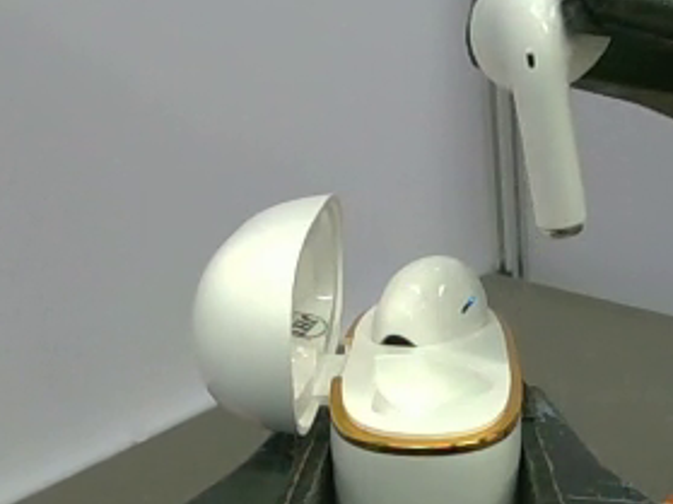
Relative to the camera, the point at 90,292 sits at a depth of 758 millimetres.
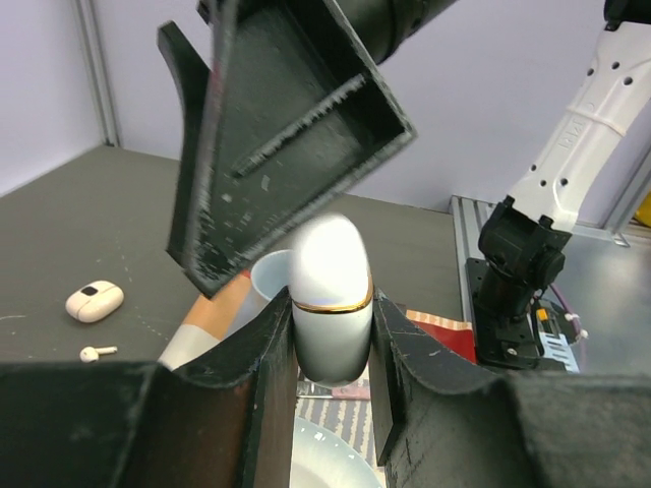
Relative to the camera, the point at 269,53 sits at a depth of 117 millimetres.
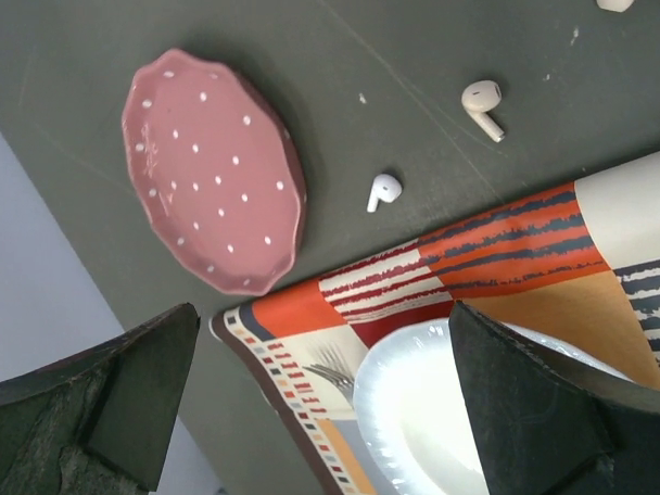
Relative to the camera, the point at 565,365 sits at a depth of 90 millimetres.
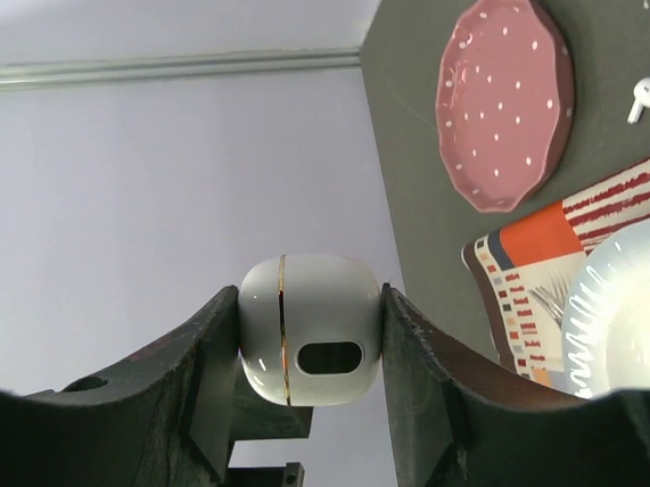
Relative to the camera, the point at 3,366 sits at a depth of 666 millimetres.
